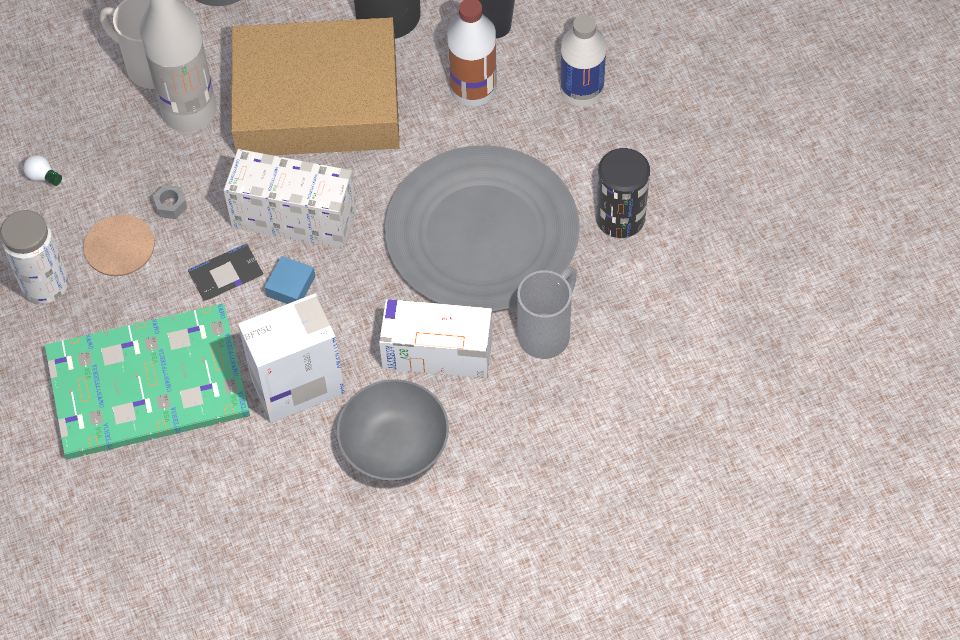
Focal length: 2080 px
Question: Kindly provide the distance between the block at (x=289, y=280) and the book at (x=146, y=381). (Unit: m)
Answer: Around 0.23 m.

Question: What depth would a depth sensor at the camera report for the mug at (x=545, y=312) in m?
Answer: Roughly 2.68 m.

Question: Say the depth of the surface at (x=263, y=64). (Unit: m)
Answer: Roughly 2.81 m from the viewpoint.

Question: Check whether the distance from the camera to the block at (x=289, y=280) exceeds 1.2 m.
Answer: yep

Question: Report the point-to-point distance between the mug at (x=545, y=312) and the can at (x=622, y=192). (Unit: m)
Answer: roughly 0.18 m

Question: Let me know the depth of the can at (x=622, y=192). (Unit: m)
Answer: Estimated at 2.64 m.

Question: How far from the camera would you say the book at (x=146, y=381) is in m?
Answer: It's roughly 2.63 m from the lens.

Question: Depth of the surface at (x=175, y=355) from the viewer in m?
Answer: 2.65 m or so.

